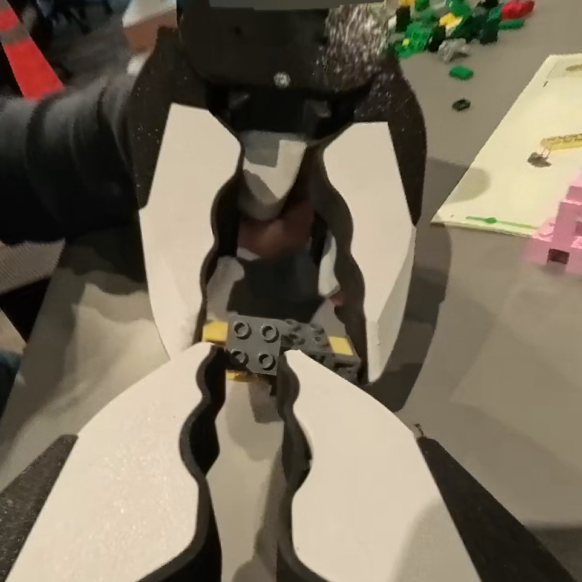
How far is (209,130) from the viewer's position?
179 millimetres

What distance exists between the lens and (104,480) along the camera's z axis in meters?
0.08

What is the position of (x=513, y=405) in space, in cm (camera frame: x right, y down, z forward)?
(8.1, 4.5, 18.3)

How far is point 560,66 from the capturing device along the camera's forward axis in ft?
1.18

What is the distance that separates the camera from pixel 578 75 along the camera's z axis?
34.5 centimetres

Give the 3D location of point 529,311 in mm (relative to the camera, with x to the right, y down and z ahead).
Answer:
(98, 13, 215)

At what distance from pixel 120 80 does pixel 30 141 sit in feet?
0.24

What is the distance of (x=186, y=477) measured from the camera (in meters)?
0.08

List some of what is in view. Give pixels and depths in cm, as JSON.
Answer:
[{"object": "desk", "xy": [549, 412], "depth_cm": 17.8}]

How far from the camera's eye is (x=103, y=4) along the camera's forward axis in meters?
4.59

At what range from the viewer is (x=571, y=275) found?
22.6 cm

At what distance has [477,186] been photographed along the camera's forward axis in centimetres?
28.8

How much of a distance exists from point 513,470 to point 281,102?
15.3 cm
